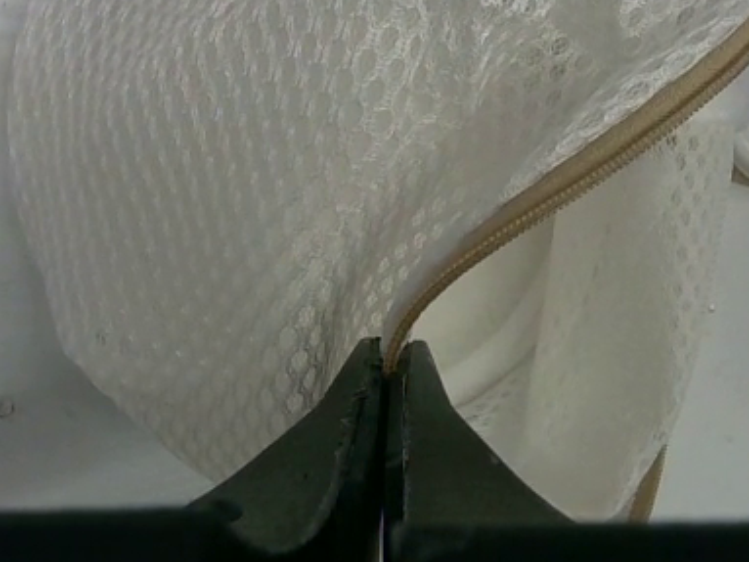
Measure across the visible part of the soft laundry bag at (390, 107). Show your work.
True span ~ 15.6 cm
Endpoints: (31, 5), (716, 201)
Span in the image = sqrt((716 - 31)**2 + (201 - 5)**2) = 712 px
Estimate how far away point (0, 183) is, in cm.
16.0
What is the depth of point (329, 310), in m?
0.14
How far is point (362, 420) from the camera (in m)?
0.10
